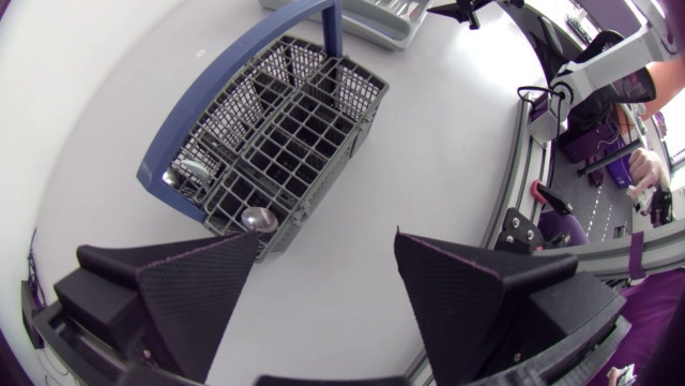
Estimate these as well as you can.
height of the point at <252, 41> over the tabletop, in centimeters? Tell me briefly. Its height is 21.8 cm.
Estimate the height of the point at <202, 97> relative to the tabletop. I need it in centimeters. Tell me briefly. Its height is 21.6 cm.
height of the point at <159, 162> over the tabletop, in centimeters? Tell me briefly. It's 21.0 cm up.
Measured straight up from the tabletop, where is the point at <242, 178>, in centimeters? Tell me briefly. It's 11.9 cm up.
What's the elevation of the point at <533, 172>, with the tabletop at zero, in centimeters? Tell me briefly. It's 3.9 cm up.
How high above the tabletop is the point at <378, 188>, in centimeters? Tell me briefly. Its height is 0.0 cm.
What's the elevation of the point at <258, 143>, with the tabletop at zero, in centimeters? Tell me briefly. It's 11.8 cm up.
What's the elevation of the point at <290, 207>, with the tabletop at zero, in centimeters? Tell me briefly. It's 11.6 cm up.
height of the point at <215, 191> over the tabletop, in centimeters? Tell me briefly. It's 12.2 cm up.
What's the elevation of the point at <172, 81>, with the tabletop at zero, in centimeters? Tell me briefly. Its height is 0.0 cm.
